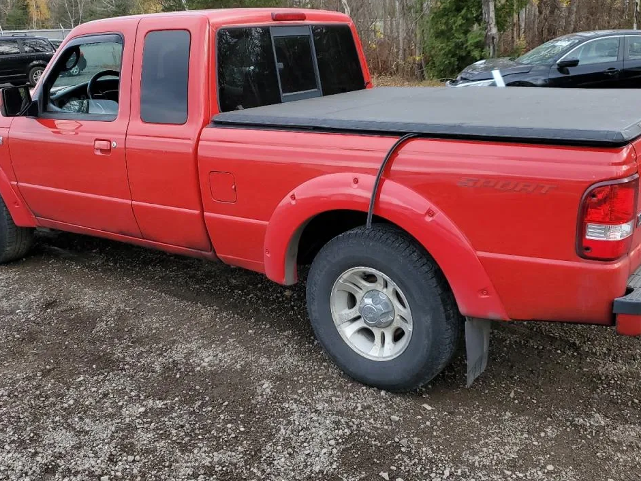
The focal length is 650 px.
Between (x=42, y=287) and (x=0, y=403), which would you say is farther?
(x=42, y=287)

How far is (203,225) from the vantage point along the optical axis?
3.85 m

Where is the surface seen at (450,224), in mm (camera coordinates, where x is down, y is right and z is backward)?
(-71, 568, -2810)

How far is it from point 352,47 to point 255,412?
2.90 metres

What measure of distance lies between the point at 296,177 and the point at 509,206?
1126 millimetres

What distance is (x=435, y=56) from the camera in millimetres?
17006

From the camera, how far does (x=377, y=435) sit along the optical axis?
3.04 metres

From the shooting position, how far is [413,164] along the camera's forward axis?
287 centimetres

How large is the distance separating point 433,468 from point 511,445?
0.39 m

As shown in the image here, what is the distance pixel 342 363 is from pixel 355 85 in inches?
92.5

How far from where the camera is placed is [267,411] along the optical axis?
3.25m

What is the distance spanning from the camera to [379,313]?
3.23m

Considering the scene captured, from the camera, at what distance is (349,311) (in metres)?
3.39

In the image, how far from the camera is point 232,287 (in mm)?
4821

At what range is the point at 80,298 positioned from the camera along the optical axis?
4.76 meters

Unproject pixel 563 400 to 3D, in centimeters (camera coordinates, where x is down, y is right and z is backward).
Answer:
(79, 121, -323)

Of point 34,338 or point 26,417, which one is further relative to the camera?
point 34,338

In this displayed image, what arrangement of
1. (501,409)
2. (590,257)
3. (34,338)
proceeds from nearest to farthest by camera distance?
(590,257) < (501,409) < (34,338)

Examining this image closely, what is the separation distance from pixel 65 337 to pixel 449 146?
2773 millimetres

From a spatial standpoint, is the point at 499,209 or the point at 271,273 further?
the point at 271,273

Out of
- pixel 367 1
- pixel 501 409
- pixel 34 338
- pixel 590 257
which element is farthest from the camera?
pixel 367 1

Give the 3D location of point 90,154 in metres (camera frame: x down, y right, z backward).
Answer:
(-0.57, -1.53, -4.30)

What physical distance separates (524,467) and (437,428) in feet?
1.43
